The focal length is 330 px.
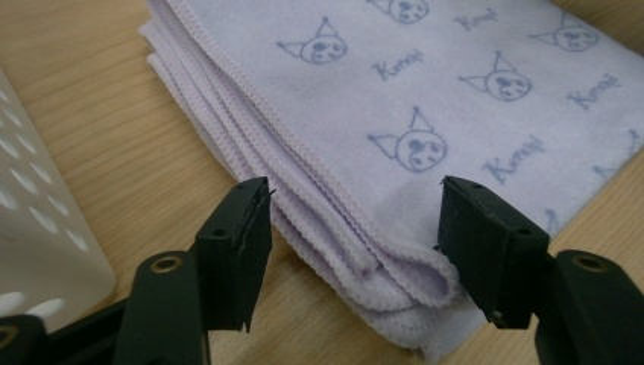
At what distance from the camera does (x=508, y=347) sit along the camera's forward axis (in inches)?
4.51

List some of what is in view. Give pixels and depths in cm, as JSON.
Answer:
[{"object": "layered towel", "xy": [394, 114], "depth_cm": 11.6}]

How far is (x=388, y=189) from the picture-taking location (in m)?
0.100

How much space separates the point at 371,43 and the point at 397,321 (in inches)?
4.42

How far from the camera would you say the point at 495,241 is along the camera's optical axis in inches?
2.81

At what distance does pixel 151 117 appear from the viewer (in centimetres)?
15.1

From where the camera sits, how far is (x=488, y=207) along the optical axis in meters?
0.076

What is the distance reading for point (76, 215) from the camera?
118 mm

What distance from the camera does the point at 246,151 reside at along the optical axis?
0.364ft

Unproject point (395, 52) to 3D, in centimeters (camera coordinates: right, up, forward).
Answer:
(3.1, 5.6, 14.1)

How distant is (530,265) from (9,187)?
12.1cm

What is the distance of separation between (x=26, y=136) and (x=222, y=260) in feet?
0.356

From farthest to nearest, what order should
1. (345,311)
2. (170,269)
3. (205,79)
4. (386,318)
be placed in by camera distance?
(205,79), (345,311), (386,318), (170,269)

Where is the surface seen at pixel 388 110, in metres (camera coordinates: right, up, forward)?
(0.023, 0.026, 0.117)

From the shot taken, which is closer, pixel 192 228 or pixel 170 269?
pixel 170 269

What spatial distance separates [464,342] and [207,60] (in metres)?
0.142

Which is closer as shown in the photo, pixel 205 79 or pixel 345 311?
pixel 345 311

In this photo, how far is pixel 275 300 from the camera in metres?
0.118
